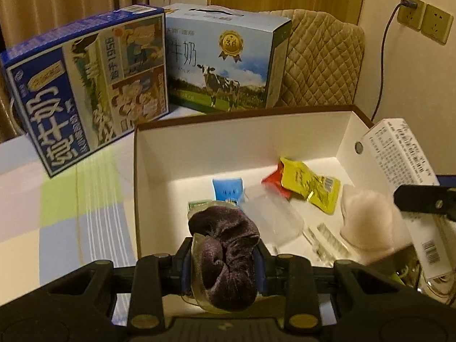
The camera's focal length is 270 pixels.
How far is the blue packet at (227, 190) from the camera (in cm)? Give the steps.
Physical span ≈ 4.4 cm
Edges: (214, 191), (243, 190)
Apparent span = √((243 − 214)² + (191 − 190)²) = 29 px
Distance from the camera = focal length × physical span ÷ apparent span = 270 × 4.4 ÷ 29 = 41.0 cm
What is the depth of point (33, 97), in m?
0.311
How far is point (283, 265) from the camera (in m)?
0.104
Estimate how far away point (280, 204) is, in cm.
40.4
